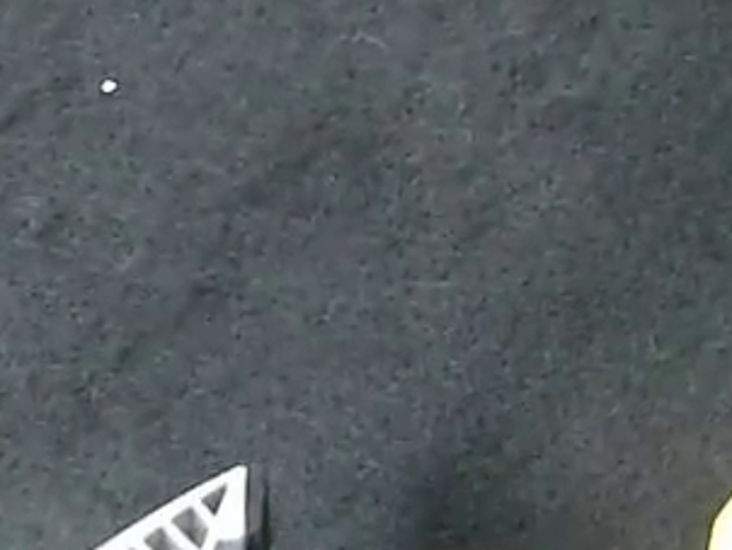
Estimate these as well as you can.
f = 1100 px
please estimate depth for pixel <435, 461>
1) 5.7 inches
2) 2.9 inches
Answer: 1
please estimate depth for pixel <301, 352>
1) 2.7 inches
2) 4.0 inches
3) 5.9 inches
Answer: 3
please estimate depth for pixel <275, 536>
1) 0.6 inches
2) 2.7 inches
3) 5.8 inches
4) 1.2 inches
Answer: 3
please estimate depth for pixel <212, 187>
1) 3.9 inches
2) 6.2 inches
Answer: 2
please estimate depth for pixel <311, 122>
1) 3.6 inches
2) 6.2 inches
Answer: 2
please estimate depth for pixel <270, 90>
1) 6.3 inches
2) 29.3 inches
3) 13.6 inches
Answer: 1
